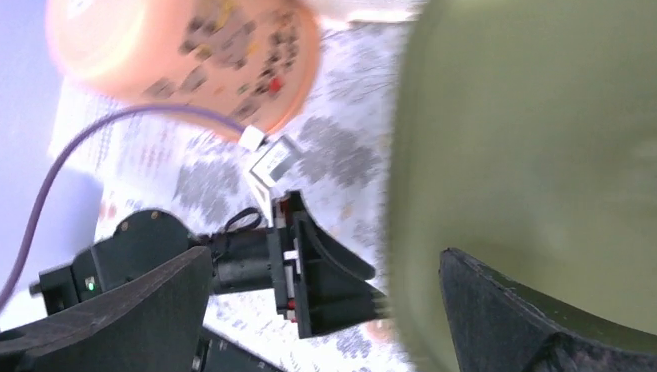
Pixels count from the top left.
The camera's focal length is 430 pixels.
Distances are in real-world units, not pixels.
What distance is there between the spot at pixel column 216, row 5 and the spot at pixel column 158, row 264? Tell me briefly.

The distance is about 0.277 m.

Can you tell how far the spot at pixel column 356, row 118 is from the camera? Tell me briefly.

Estimated at 0.550 m.

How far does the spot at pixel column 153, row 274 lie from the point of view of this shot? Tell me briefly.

About 0.113 m.

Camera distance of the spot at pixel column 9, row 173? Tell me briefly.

Around 0.739 m.

